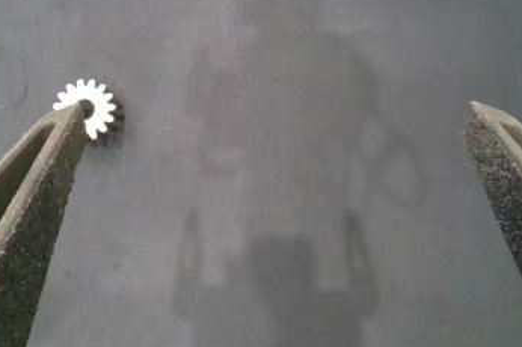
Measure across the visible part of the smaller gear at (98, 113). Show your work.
Real span: about 4.5 cm
Edge pixels: (67, 84), (116, 131)
Apparent span = sqrt((116 - 67)^2 + (131 - 84)^2) = 68 px
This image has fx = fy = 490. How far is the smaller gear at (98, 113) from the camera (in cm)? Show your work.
Distance from the camera = focal length * real span / apparent span = 490 * 4.5 / 68 = 32.4 cm
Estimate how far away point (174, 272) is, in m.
0.330
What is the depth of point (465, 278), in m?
0.320
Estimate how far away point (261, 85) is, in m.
0.349
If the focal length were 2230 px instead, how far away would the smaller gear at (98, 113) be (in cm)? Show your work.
Distance from the camera = focal length * real span / apparent span = 2230 * 4.5 / 68 = 147.6 cm
